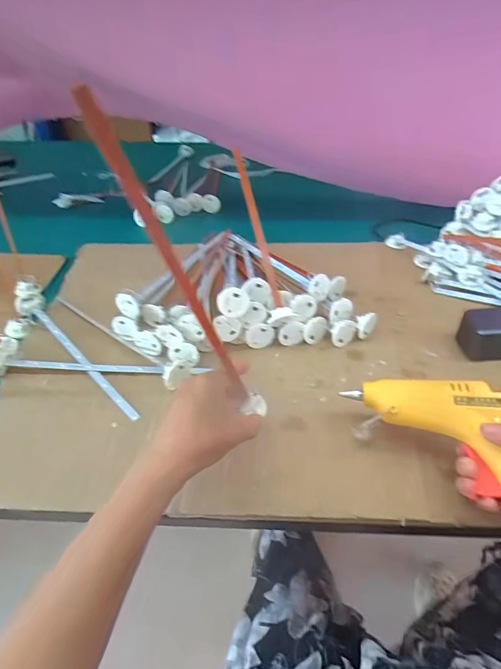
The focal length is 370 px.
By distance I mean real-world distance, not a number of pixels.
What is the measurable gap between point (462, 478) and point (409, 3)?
0.674 metres

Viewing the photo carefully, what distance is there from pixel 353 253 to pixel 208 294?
0.297 meters

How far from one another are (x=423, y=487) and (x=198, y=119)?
1.115 m

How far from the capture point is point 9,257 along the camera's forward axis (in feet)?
2.240

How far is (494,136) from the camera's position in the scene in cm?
87.3

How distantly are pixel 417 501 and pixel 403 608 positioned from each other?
0.772 meters

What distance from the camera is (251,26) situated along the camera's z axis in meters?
0.746

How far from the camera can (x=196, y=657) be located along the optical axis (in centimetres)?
91.6

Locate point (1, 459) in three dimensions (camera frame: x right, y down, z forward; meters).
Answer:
(-0.271, 0.136, 0.408)

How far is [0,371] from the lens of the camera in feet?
1.602

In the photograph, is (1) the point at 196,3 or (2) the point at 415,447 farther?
(1) the point at 196,3

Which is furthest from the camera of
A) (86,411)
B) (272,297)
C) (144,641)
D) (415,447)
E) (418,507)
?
(144,641)

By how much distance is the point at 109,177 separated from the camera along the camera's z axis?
1084 millimetres

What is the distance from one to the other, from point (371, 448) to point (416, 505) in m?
0.067

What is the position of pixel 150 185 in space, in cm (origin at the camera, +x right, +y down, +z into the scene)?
(-26.0, -38.7, 97.8)

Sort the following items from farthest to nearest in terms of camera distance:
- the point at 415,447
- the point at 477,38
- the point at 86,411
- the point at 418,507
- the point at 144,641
1. the point at 144,641
2. the point at 477,38
3. the point at 86,411
4. the point at 415,447
5. the point at 418,507

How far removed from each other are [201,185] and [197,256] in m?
0.438

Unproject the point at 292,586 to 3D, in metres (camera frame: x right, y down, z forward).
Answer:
(0.058, 0.345, 0.514)

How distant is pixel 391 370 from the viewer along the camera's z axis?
48.9 centimetres

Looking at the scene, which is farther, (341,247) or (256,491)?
(341,247)

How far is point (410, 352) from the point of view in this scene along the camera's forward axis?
1.708 ft

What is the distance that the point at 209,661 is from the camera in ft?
3.000

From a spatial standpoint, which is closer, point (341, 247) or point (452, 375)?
point (452, 375)
